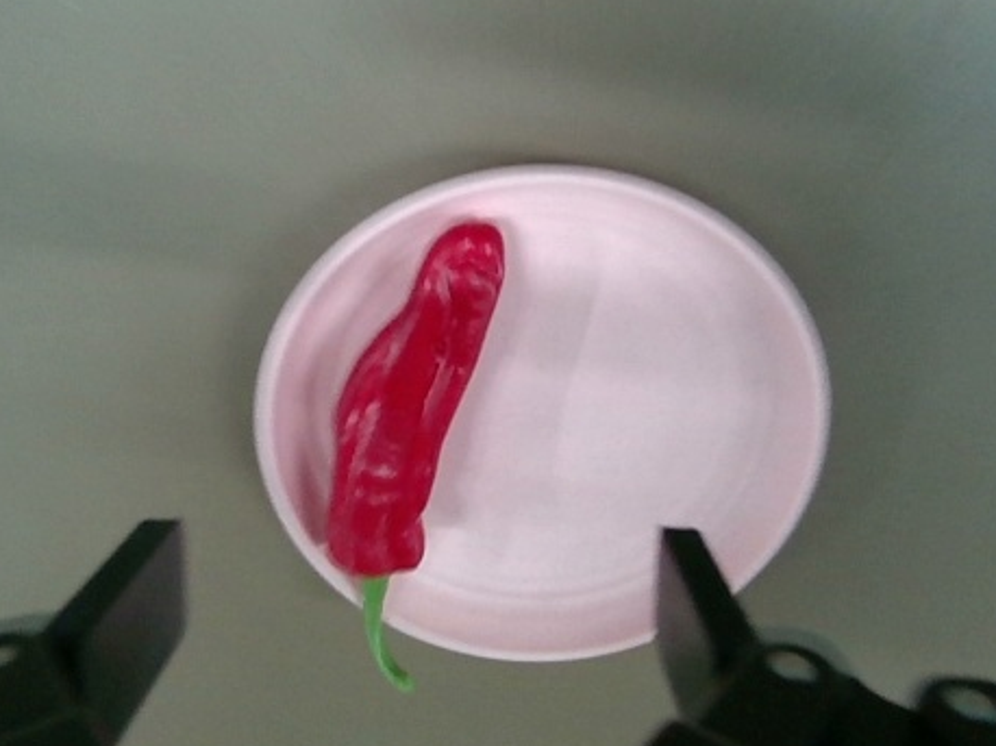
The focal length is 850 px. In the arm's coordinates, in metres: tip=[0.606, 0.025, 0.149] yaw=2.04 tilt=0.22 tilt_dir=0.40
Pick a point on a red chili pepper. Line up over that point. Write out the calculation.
Red chili pepper: pixel (407, 381)
Spot straight below the gripper: (448, 338)
Error right in the image: about -0.014 m
Error up in the image: about -0.015 m
Image right, in the arm's axes = (cos(yaw), sin(yaw)) = (cos(2.04), sin(2.04)) = (-0.452, 0.892)
Image up, in the arm's axes = (-sin(yaw), cos(yaw)) = (-0.892, -0.452)
Move = error right * image right + error up * image up = -0.014 * (-0.452, 0.892) + (-0.015) * (-0.892, -0.452) = (0.020, -0.006) m
Target = tip + move = (0.606, 0.025) + (0.020, -0.006) = (0.626, 0.019) m
Length of the move = sqrt(0.020^2 + (-0.006)^2) = 0.021 m
Lined up before the move (within 0.02 m)? 0.021 >= 0.02, so no
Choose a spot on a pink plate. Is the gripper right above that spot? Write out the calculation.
Pink plate: pixel (649, 392)
Spot straight below the gripper: (448, 338)
Error right in the image: about 0.071 m
Error up in the image: about -0.030 m
Image right, in the arm's axes = (cos(yaw), sin(yaw)) = (cos(2.04), sin(2.04)) = (-0.452, 0.892)
Image up, in the arm's axes = (-sin(yaw), cos(yaw)) = (-0.892, -0.452)
Move = error right * image right + error up * image up = 0.071 * (-0.452, 0.892) + (-0.030) * (-0.892, -0.452) = (-0.005, 0.077) m
Target = tip + move = (0.606, 0.025) + (-0.005, 0.077) = (0.601, 0.102) m
Length of the move = sqrt((-0.005)^2 + 0.077^2) = 0.077 m
Lined up (within 0.02 m)? 0.077 >= 0.02, so no
